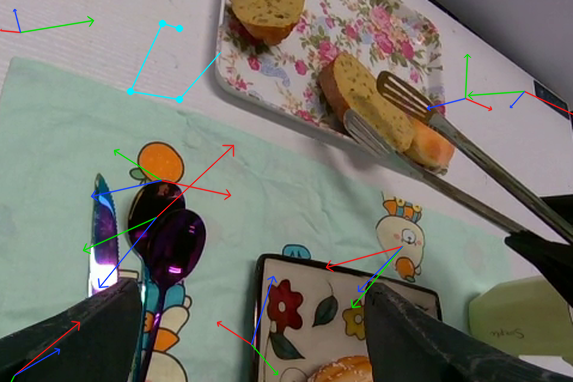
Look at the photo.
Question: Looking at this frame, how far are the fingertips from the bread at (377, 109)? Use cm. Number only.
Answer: 35.0

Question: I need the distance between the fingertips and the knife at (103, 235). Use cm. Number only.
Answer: 19.3

